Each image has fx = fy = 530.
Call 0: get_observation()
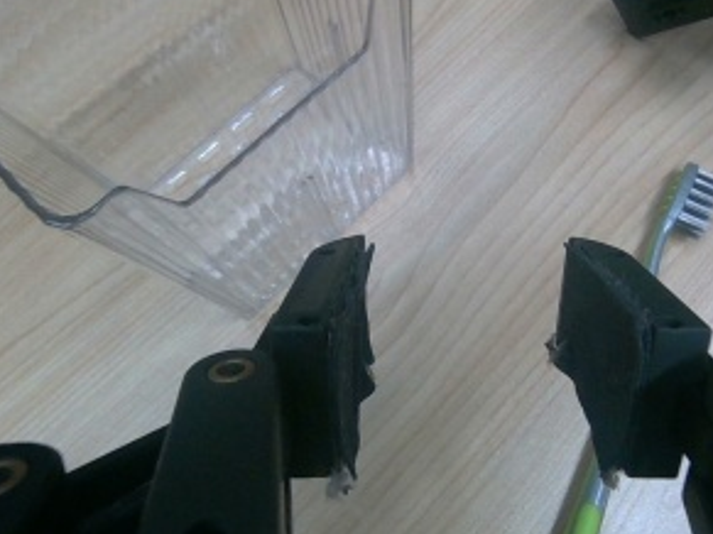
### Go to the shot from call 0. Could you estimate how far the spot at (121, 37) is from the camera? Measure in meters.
0.189 meters

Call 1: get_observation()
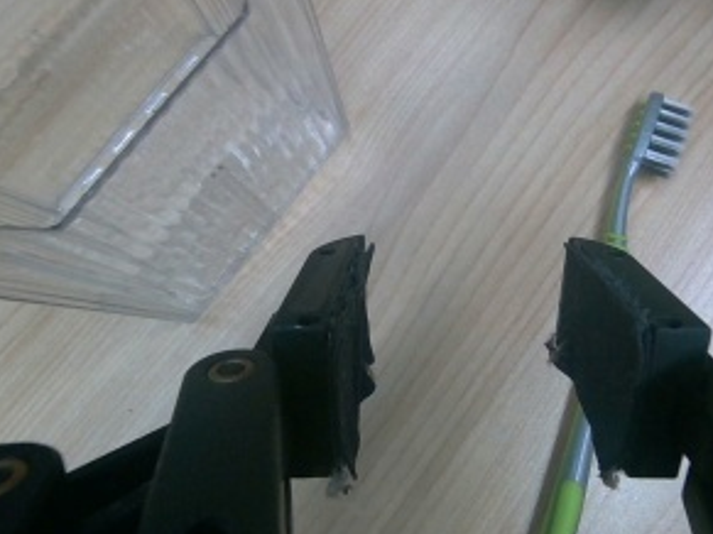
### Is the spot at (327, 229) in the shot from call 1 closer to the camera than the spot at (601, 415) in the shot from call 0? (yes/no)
No

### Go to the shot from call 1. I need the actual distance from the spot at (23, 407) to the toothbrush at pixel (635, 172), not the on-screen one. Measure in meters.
0.234 meters

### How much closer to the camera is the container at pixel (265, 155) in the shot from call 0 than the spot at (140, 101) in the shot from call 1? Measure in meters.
0.076 meters

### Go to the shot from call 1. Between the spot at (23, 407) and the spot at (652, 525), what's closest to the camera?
The spot at (652, 525)

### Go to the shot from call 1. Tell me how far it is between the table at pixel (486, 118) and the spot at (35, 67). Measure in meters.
0.188 meters

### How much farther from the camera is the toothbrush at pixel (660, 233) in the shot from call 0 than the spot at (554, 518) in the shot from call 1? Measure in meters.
0.035 meters

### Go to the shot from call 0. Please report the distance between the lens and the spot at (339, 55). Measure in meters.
0.209 meters

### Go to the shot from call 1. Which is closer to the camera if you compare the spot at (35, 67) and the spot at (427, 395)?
The spot at (427, 395)

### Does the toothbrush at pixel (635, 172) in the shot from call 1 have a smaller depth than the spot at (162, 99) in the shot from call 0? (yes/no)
Yes

